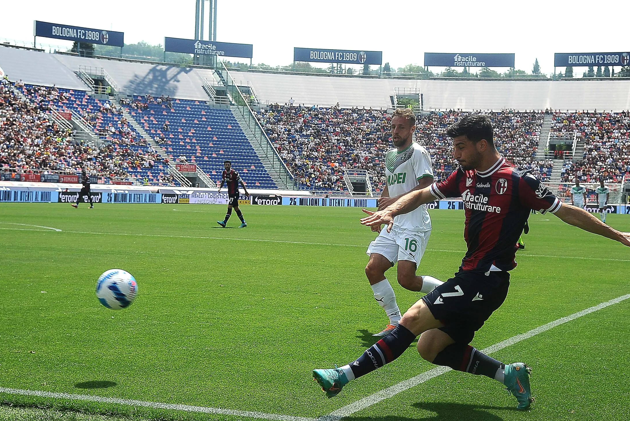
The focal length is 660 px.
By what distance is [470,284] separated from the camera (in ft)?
15.6

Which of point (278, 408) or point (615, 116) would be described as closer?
point (278, 408)

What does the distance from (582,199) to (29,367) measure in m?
33.0

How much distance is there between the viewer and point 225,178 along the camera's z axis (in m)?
23.4

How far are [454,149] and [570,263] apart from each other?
1094 cm

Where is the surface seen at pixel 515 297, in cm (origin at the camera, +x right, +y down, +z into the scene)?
(300, 129, 997)

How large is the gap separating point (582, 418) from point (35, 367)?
422cm

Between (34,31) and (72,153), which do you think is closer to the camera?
(72,153)

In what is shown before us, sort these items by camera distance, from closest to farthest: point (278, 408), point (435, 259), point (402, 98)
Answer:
point (278, 408), point (435, 259), point (402, 98)

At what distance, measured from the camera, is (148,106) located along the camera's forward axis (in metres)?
64.8

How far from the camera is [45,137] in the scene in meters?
52.3

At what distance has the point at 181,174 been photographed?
56.8 m

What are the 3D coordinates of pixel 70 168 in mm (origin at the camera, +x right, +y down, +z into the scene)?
(-18498, -3148, 50059)

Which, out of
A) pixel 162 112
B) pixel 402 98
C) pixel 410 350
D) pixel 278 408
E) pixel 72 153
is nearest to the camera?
pixel 278 408

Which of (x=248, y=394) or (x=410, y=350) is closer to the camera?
(x=248, y=394)

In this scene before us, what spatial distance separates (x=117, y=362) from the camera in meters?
5.66

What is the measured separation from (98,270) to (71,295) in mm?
2644

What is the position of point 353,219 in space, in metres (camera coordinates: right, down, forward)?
(1.85, 0.44, 31.71)

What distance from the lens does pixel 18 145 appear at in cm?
4950

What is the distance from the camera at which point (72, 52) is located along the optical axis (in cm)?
6733

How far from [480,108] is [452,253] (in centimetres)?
6133

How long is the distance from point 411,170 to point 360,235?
14372 millimetres

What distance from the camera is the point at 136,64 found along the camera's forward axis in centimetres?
7045
